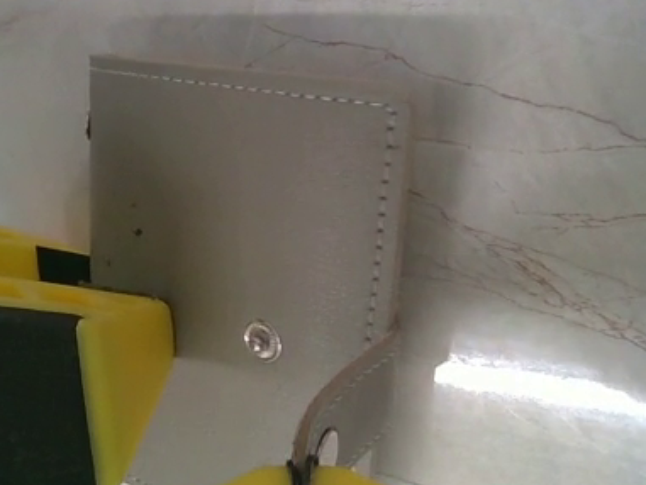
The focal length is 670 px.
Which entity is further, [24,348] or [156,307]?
[156,307]

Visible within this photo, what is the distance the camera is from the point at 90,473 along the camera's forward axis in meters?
0.114

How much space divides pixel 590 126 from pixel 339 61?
4.8cm

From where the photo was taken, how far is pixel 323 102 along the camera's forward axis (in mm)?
117

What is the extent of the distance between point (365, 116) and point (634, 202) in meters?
0.048

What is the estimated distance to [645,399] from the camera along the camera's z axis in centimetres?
12.1

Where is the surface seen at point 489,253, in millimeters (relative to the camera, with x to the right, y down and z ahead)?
(31, 2, 128)

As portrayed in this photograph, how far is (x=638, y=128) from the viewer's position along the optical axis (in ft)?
0.368

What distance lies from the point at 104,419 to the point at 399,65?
0.277 feet

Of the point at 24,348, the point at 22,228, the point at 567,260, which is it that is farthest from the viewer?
the point at 22,228

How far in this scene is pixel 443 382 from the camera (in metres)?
0.138

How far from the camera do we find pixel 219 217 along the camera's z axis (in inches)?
5.18

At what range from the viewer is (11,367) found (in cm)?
10.1

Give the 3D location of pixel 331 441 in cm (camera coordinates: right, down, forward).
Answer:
(0.1, 3.2, 10.5)

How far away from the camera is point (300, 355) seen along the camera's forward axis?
0.425 ft

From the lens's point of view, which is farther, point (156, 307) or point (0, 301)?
point (156, 307)

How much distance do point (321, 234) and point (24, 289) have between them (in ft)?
0.178

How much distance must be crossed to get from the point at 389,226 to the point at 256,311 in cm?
3.4

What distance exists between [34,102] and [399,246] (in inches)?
4.44

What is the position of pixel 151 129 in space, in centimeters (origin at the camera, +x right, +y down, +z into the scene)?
(-3.5, -2.3, 13.5)

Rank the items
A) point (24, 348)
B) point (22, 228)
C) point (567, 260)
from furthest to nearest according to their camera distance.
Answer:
point (22, 228), point (567, 260), point (24, 348)

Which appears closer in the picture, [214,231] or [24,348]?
[24,348]

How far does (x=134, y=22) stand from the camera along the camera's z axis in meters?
0.153
